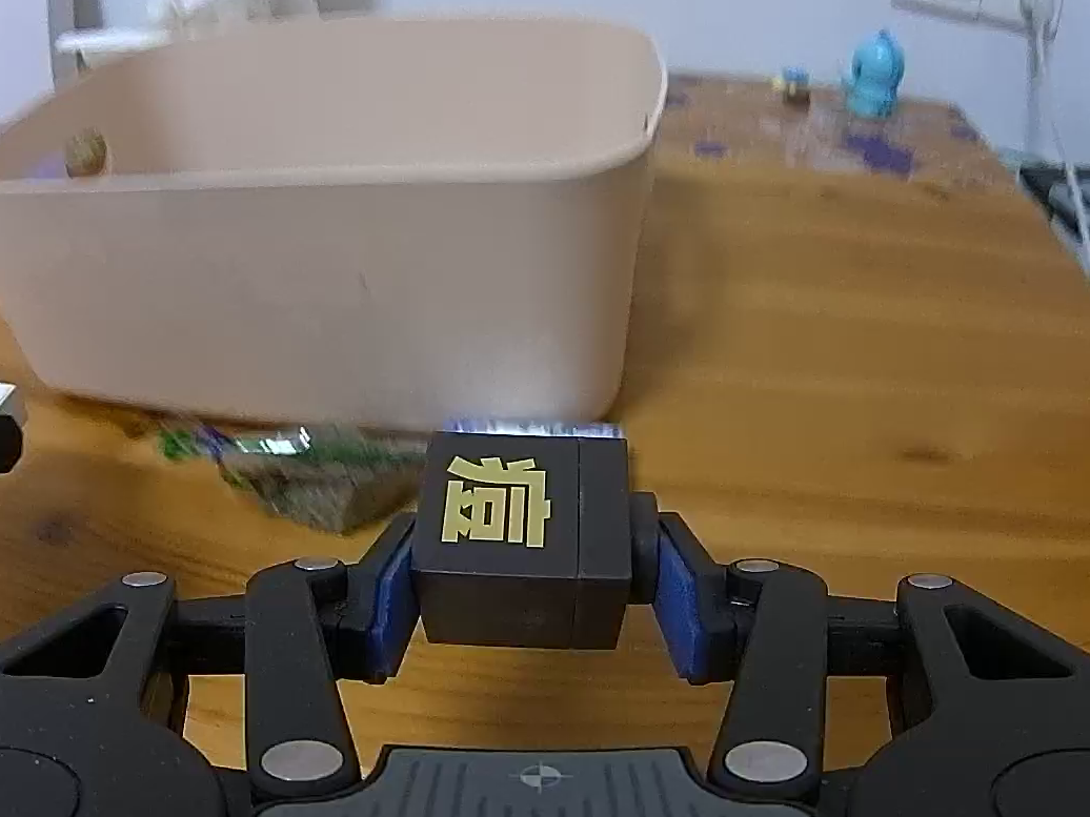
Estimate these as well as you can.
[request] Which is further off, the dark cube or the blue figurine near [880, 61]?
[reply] The blue figurine lies farther out.
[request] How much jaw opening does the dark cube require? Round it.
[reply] Approximately 3 cm.
